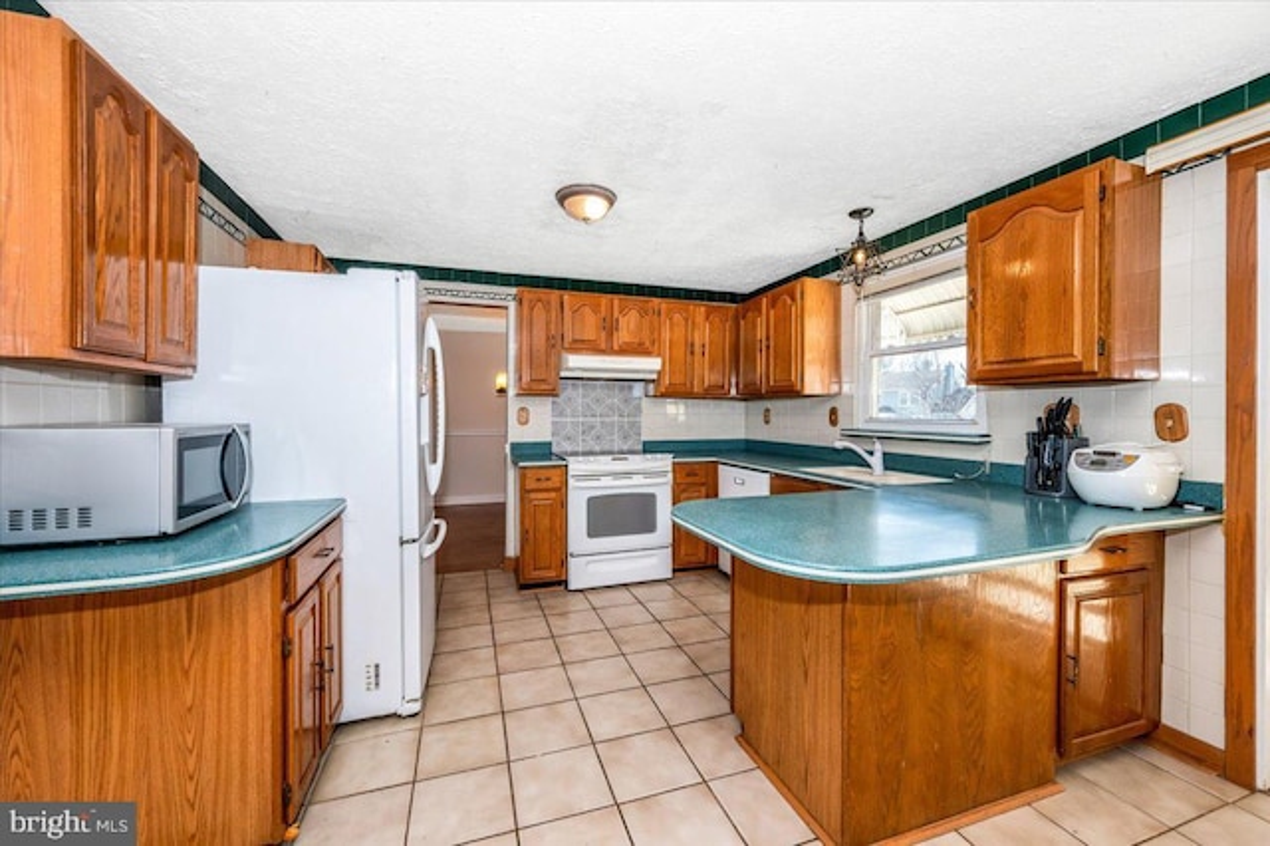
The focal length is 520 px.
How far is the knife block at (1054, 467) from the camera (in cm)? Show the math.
Edge pixels: (1055, 434), (1055, 497)
Actual size ≈ 26.2 cm
Size in the image = 497 − 434 = 63 px
Distance = focal length × actual size ÷ size in the image = 520 × 26.2 ÷ 63 = 216.3 cm
